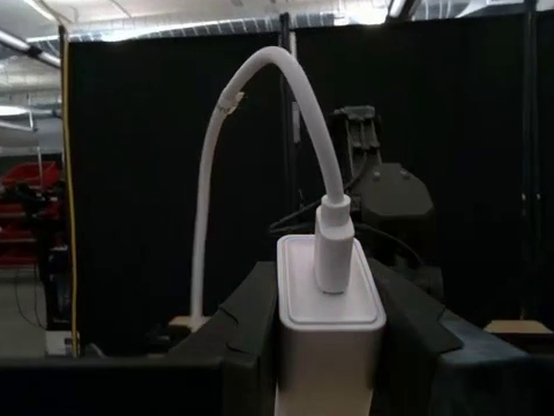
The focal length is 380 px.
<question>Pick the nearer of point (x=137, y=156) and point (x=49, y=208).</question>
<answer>Point (x=137, y=156).</answer>
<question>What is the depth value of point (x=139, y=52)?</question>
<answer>1.30 m.</answer>
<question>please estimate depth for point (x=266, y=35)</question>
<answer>1.25 m.</answer>
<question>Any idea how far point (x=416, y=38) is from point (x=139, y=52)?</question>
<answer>0.95 m.</answer>
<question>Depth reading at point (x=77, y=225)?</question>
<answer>1.32 m.</answer>
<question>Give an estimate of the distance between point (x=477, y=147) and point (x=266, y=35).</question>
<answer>0.80 m.</answer>
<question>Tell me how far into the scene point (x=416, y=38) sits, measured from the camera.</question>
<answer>1.25 m.</answer>
